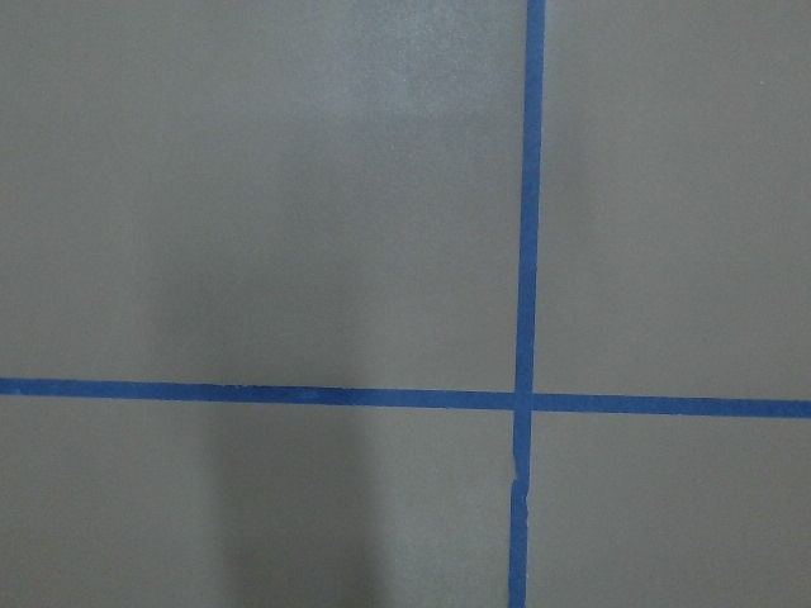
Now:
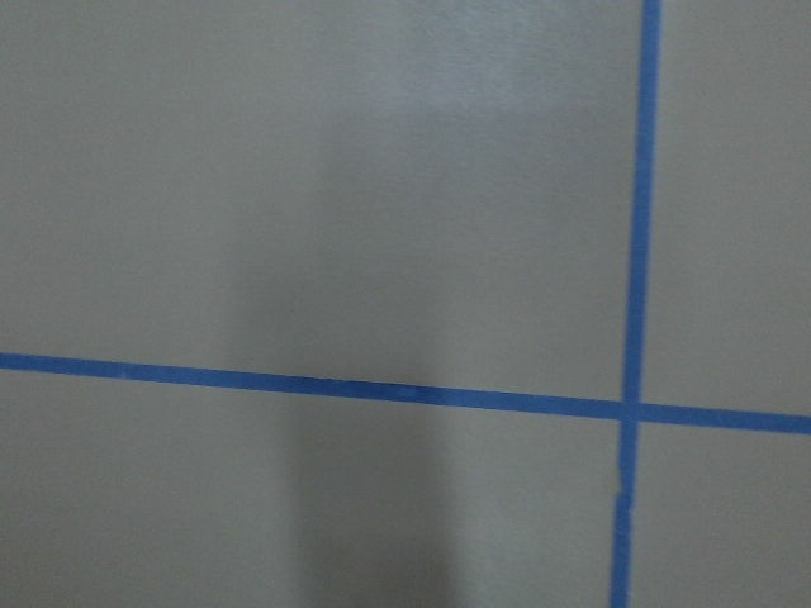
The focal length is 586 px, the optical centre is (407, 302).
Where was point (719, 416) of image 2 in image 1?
[607, 403]
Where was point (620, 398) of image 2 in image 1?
[513, 389]
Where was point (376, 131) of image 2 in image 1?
[275, 135]
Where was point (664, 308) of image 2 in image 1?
[554, 302]
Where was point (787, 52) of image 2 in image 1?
[662, 57]
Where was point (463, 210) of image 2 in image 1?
[361, 212]
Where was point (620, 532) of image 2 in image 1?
[518, 518]
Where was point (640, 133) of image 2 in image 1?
[527, 136]
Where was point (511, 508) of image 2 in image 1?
[414, 499]
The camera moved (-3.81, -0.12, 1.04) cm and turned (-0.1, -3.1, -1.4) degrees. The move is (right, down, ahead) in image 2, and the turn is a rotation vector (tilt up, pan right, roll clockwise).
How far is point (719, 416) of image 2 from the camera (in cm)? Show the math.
In image 1: (607, 403)
Lens distortion: small
Without the rotation = (607, 403) rotated by (0.1, 3.1, 1.4) degrees = (640, 409)
Shift in x = 640 − 719 = -79 px
Pixels from centre = 640 − 407 = 233 px
Depth = (focal length × move right − pixels from centre × move ahead) / shift = (586 × (-3.81) − 233 × 1.04) / (-79) = (-2232.66 − 242.32) / (-79) = -2474.98 / (-79) = 31.3 cm
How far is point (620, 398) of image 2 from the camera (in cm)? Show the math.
In image 1: (513, 389)
Lens distortion: small
Without the rotation = (513, 389) rotated by (0.1, 3.1, 1.4) degrees = (544, 392)
Shift in x = 544 − 620 = -76 px
Pixels from centre = 544 − 407 = 137 px
Depth = (focal length × move right − pixels from centre × move ahead) / shift = (586 × (-3.81) − 137 × 1.04) / (-76) = (-2232.66 − 142.48) / (-76) = -2375.14 / (-76) = 31.3 cm
